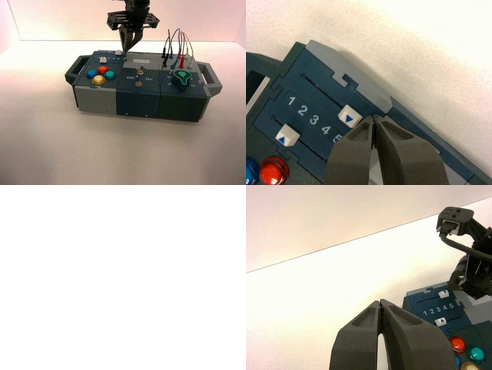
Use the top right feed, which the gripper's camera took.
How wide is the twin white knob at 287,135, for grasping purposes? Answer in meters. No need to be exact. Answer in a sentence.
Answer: I'd estimate 0.02 meters.
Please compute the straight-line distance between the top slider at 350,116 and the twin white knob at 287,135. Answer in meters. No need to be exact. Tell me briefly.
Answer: Estimated: 0.06 meters.
